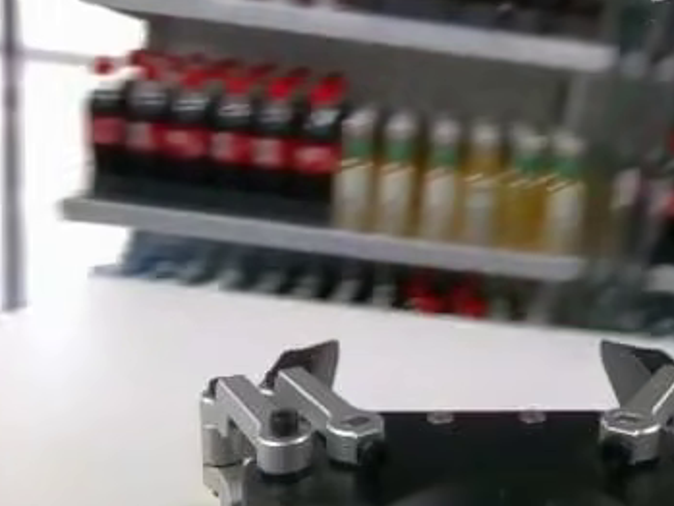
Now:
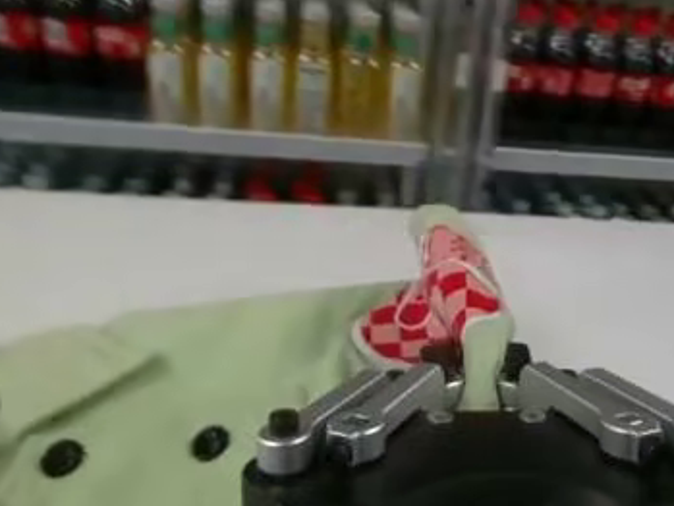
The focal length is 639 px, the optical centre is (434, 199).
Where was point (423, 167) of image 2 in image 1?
[577, 282]
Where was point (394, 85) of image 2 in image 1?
[553, 205]
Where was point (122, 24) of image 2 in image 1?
[319, 144]
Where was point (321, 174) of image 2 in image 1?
[477, 284]
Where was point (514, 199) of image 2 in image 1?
[663, 317]
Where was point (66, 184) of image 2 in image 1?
[250, 280]
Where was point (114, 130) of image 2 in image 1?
[304, 235]
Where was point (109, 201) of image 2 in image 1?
[351, 311]
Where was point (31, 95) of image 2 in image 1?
[238, 202]
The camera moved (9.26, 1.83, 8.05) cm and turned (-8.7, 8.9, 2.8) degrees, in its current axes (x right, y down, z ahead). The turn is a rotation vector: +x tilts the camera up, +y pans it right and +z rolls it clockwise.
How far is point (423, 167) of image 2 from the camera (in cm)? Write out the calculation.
In image 1: (577, 282)
Lens distortion: small
Corrected for the turn = (577, 282) rotated by (8.7, -8.9, -2.8) degrees = (476, 179)
Parallax in x = 476 − 423 = 53 px
Pixels from centre = 476 − 434 = 42 px
Depth = (focal length × move right − pixels from centre × move ahead) / parallax = (639 × 9.26 − 42 × 8.05) / 53 = (5917.14 − 338.1) / 53 = 5579.04 / 53 = 105.3 cm
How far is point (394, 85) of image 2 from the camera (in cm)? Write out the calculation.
In image 1: (553, 205)
Lens distortion: small
Corrected for the turn = (553, 205) rotated by (8.7, -8.9, -2.8) degrees = (451, 105)
Parallax in x = 451 − 394 = 57 px
Pixels from centre = 451 − 434 = 17 px
Depth = (focal length × move right − pixels from centre × move ahead) / parallax = (639 × 9.26 − 17 × 8.05) / 57 = (5917.14 − 136.85) / 57 = 5780.29 / 57 = 101.4 cm
